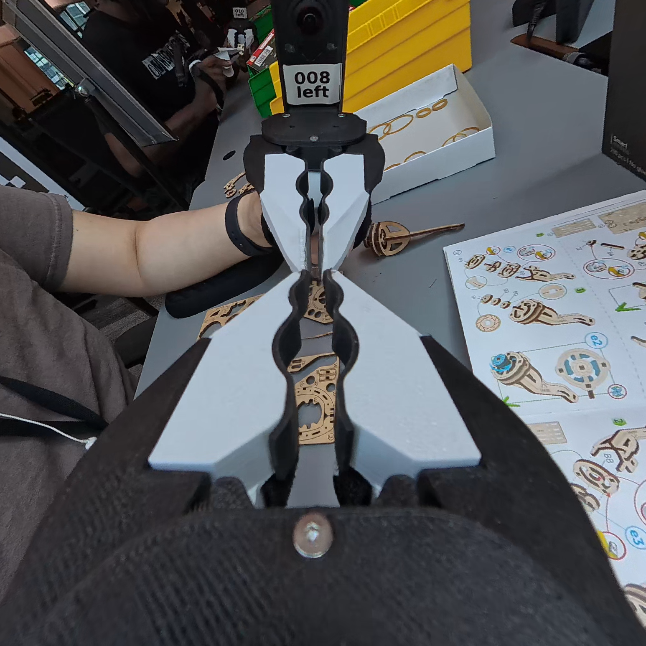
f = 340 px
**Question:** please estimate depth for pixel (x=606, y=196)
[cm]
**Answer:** About 25.1 cm from the camera.

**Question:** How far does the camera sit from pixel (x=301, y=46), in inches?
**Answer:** 7.7 in or so.

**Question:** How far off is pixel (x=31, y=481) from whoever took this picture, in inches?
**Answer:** About 11.6 in from the camera.

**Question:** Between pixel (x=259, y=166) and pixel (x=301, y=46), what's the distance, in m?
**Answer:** approx 0.079 m

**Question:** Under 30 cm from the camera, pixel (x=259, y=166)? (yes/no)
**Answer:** yes

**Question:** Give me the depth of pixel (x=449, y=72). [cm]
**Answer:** Somewhere near 41.8 cm.

